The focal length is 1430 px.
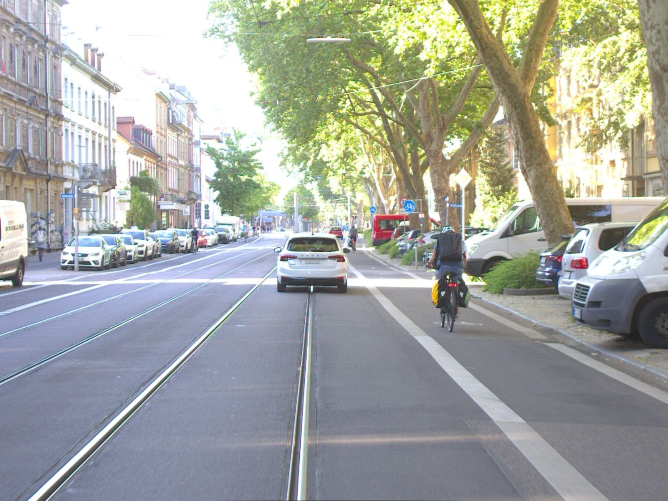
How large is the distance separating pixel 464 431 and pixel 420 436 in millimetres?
430

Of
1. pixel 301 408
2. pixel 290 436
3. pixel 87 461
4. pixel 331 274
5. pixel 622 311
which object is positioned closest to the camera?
pixel 87 461

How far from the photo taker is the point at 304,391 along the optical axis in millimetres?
13446

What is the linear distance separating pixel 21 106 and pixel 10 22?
174 inches

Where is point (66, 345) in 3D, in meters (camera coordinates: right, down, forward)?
(-3.58, 1.27, 19.15)

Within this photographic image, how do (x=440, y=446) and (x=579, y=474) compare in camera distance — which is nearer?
(x=579, y=474)

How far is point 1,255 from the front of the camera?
38.9 m

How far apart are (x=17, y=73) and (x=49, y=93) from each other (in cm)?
785

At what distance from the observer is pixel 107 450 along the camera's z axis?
10.1 meters

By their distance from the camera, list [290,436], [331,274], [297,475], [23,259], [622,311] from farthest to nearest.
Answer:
[23,259]
[331,274]
[622,311]
[290,436]
[297,475]

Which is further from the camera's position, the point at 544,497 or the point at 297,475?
the point at 297,475

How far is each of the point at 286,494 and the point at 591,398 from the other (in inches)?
232

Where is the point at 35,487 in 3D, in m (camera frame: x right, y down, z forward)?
(-1.77, 1.40, 8.49)

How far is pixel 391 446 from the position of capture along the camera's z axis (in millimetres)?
10026

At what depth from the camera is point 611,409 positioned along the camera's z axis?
12.6 m

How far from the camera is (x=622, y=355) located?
18.4 m

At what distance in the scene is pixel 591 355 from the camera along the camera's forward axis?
18.5m

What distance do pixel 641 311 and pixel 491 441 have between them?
8.43 metres

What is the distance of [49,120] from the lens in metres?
78.5

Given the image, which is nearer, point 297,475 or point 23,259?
point 297,475

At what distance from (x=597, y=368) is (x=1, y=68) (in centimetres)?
5459

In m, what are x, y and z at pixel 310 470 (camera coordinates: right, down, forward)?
(-0.15, 1.38, 9.03)

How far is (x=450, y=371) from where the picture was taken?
15.4m
